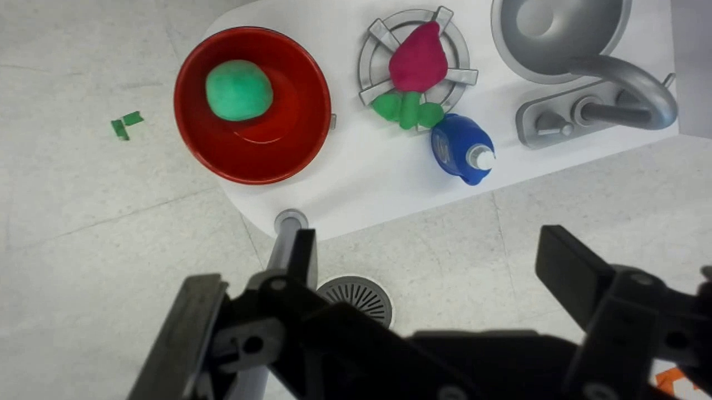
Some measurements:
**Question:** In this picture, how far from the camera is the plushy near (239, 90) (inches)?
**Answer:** around 15.7 in

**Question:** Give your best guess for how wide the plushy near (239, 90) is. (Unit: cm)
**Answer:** around 6.5 cm

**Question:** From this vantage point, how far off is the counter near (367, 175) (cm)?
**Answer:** around 50.7 cm

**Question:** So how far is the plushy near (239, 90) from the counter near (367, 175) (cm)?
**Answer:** around 18.3 cm

